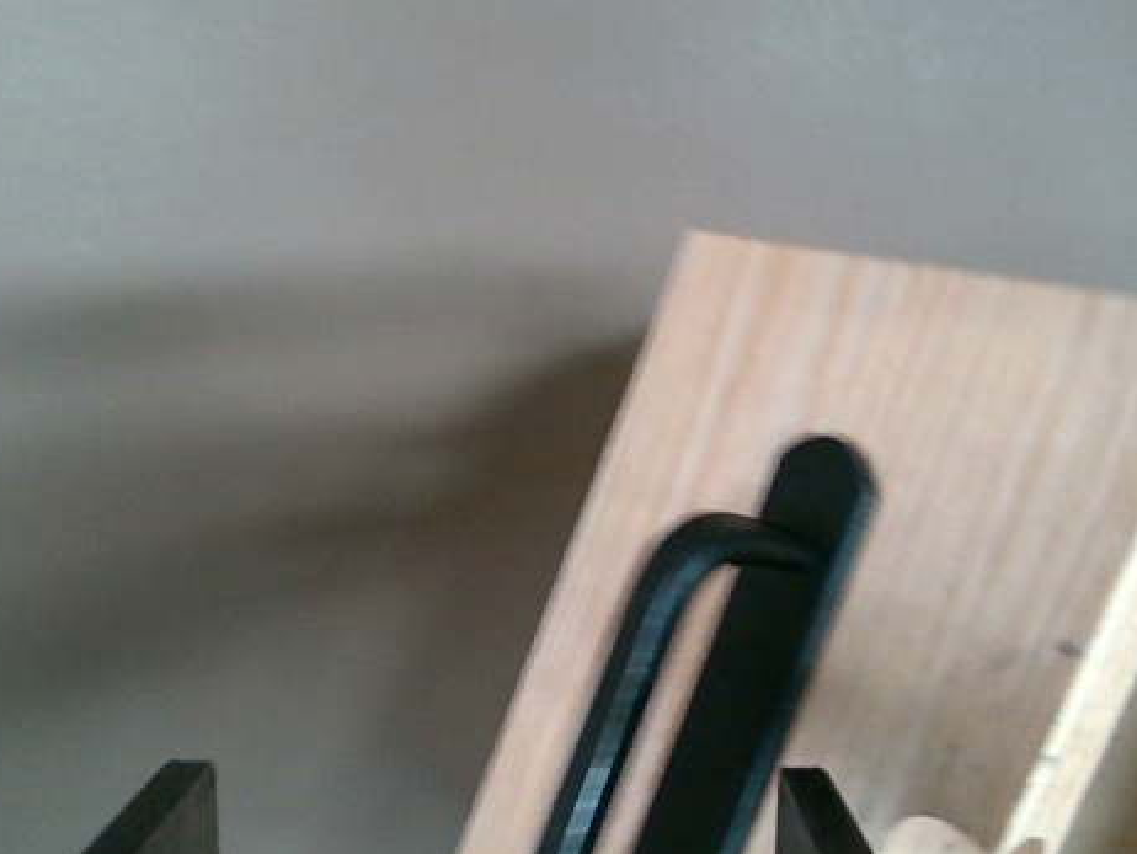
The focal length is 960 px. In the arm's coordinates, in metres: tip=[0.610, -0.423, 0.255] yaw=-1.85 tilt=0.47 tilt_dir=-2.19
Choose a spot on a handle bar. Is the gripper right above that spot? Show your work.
Handle bar: pixel (589, 798)
Where the gripper would land: (244, 375)
Offset right in the picture ~ 0.014 m
Offset up in the picture ~ -0.013 m
Picture right, in the arm's axes = (cos(yaw), sin(yaw)) = (cos(-1.85), sin(-1.85)) = (-0.276, -0.961)
Picture up, in the arm's axes = (-sin(yaw), cos(yaw)) = (0.961, -0.276)
Move = offset right * picture right + offset up * picture up = 0.014 * (-0.276, -0.961) + (-0.013) * (0.961, -0.276) = (-0.016, -0.010) m
Target = tip + move = (0.610, -0.423) + (-0.016, -0.010) = (0.594, -0.433) m
Distance to move = sqrt((-0.016)**2 + (-0.010)**2) = 0.019 m
Lined up (within 0.02 m)? 0.019 < 0.02, so yes
